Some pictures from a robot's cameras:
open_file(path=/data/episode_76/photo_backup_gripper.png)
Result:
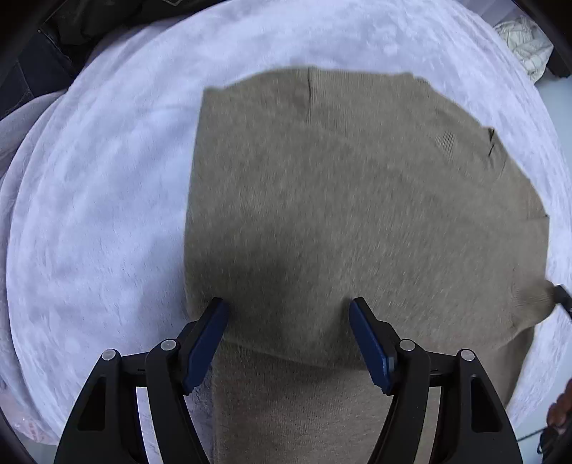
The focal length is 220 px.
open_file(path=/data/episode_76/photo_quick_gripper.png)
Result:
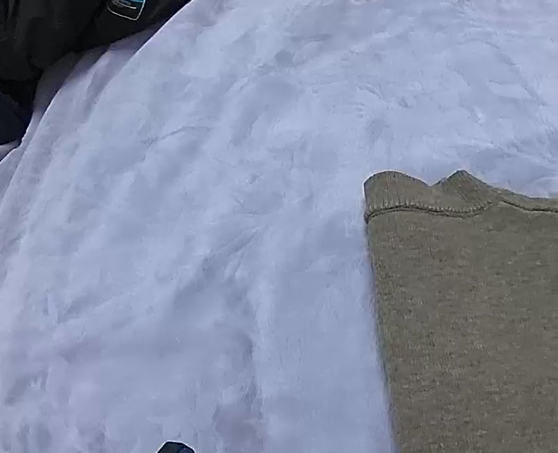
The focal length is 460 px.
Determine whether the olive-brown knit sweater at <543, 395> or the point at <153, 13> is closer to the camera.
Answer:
the olive-brown knit sweater at <543, 395>
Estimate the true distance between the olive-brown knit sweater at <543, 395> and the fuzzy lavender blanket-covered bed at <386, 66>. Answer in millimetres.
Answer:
about 264 mm
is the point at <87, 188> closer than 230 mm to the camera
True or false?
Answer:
false
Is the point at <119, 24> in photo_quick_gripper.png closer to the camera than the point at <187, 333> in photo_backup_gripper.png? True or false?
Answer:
false
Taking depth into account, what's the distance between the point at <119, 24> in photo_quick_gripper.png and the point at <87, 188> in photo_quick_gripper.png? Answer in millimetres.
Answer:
about 192 mm
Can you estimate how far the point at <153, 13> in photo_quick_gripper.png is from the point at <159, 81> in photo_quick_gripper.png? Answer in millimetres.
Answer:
about 101 mm
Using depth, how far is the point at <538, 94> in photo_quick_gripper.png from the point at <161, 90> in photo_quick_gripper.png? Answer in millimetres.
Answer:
about 313 mm
